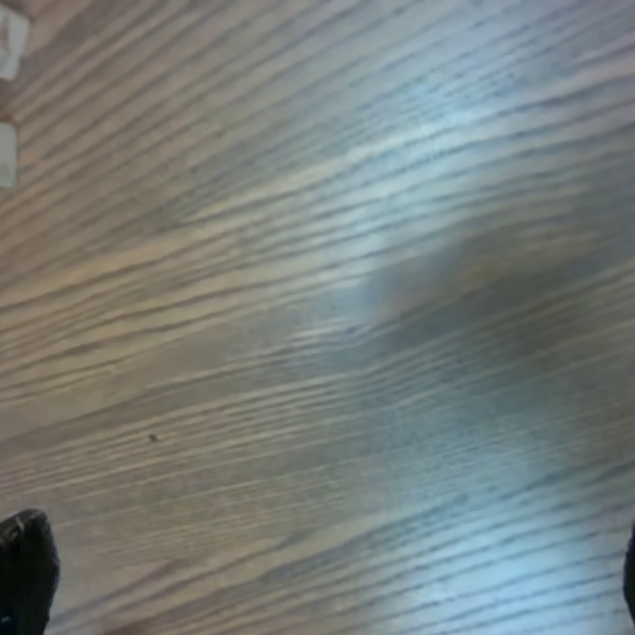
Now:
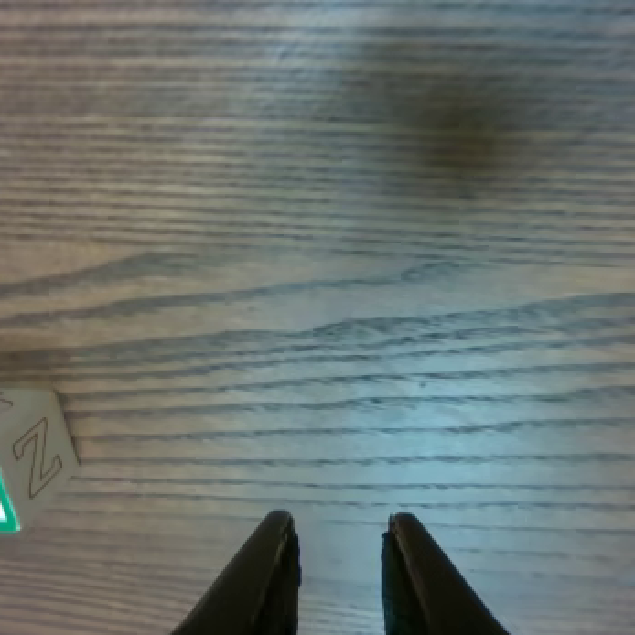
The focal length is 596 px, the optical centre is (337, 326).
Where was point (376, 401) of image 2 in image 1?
[302, 606]
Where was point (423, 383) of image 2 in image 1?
[320, 591]
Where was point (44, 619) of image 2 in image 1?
out of view
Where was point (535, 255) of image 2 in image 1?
[340, 517]
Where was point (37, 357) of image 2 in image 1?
[136, 626]
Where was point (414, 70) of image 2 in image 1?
[256, 457]
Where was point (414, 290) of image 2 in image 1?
[295, 547]
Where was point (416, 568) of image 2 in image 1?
on the gripper
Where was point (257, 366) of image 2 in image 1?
[240, 603]
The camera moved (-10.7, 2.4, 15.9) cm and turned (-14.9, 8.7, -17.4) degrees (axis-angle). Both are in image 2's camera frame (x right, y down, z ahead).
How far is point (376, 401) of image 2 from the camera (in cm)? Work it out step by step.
In image 1: (302, 606)
Lens distortion: small
Without the rotation = (302, 606) rotated by (14.9, -8.7, 17.4) degrees = (161, 406)
Disparity in x = 161 - 376 = -215 px
Pixels from centre = 161 - 337 = -176 px
Depth = (focal length · move right - pixels from centre · move ahead) / disparity = (596 · (-10.7) - (-176) · 15.9) / (-215) = (-6377.2 - (-2798.4)) / (-215) = -3578.8 / (-215) = 16.6 cm
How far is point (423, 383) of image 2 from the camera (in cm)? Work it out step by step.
In image 1: (320, 591)
Lens distortion: small
Without the rotation = (320, 591) rotated by (14.9, -8.7, 17.4) degrees = (181, 398)
Disparity in x = 181 - 423 = -242 px
Pixels from centre = 181 - 337 = -156 px
Depth = (focal length · move right - pixels from centre · move ahead) / disparity = (596 · (-10.7) - (-156) · 15.9) / (-242) = (-6377.2 - (-2480.4)) / (-242) = -3896.8 / (-242) = 16.1 cm
